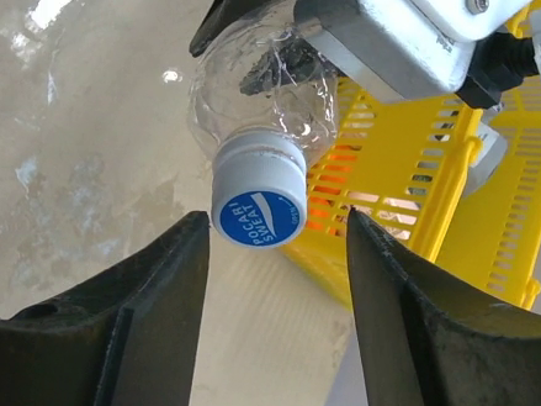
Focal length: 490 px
Question: Tell me if the tool tip is pointed at the cap at pixel (277, 230) with no more than 0.7 in of miss.
(1) Yes
(2) No
Answer: 1

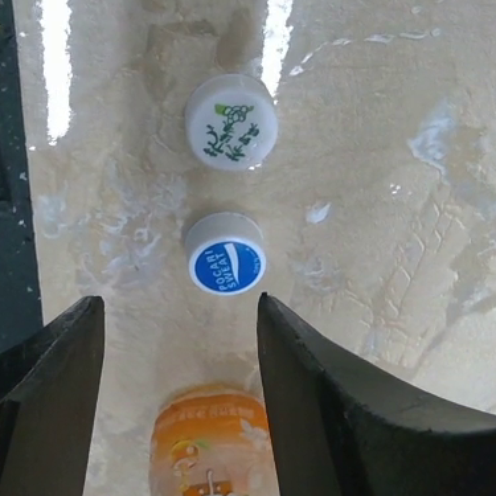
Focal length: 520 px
Question: Tell me if the tool tip is pointed at the blue cap at pixel (226, 257) with no more than 0.5 in of miss.
(1) No
(2) Yes
Answer: 1

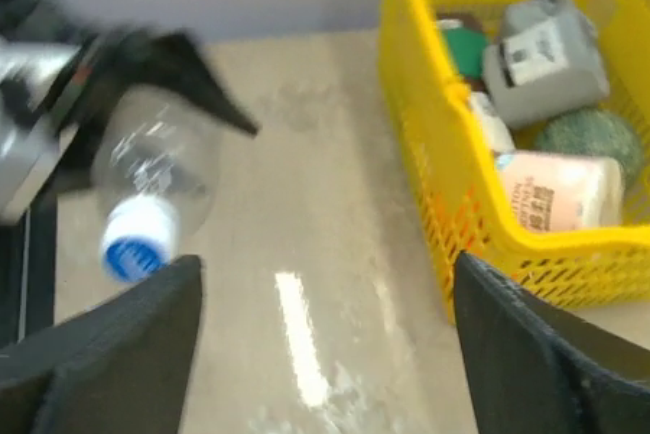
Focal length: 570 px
Question: Tell me if the tool tip is pointed at the capped bottle at pixel (156, 181) with no more than 2 in of miss.
(1) Yes
(2) No
Answer: 2

